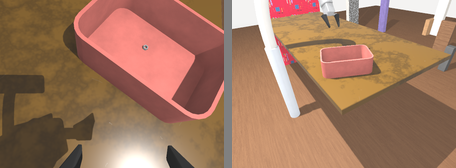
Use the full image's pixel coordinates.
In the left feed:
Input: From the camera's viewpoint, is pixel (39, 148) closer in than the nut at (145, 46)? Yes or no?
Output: Yes.
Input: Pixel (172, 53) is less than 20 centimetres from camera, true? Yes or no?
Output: No.
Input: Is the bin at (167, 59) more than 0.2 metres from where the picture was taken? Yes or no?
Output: Yes.
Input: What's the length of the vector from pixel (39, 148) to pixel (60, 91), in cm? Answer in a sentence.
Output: The distance separating pixel (39, 148) and pixel (60, 91) is roughly 9.8 centimetres.
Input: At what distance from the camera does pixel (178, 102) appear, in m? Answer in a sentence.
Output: The estimated depth of pixel (178, 102) from the camera is 0.311 metres.
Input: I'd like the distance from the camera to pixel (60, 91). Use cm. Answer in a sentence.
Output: Measured from the camera, pixel (60, 91) is 28.8 centimetres away.
